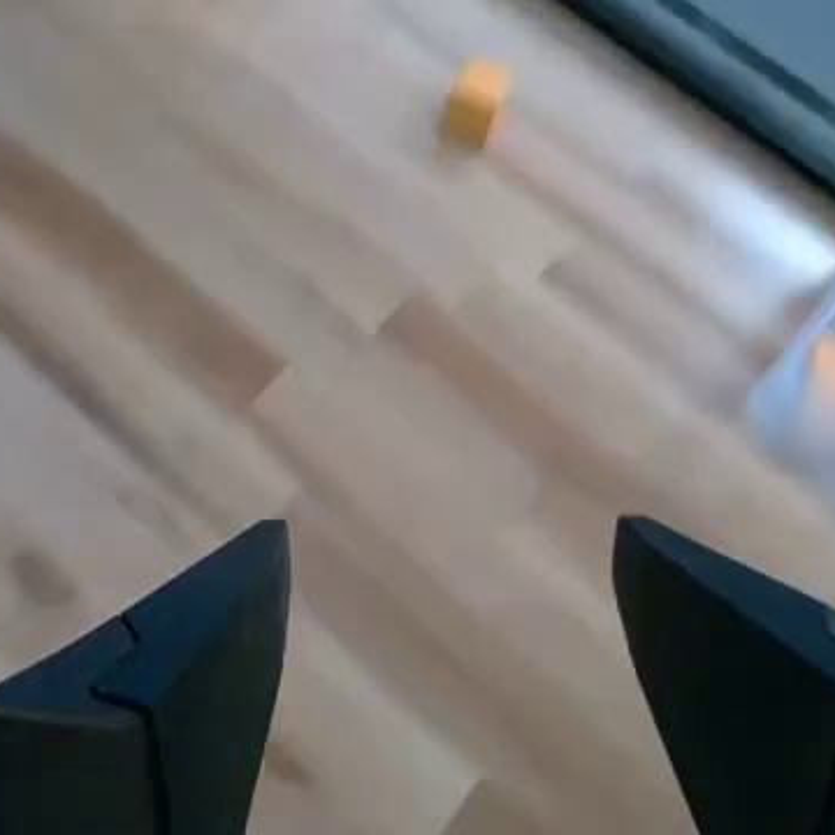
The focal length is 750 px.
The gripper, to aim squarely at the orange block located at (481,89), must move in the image up.
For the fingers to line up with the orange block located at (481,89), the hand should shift 0.042m to the right.
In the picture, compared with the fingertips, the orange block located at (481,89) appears higher.
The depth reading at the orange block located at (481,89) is 0.432m.
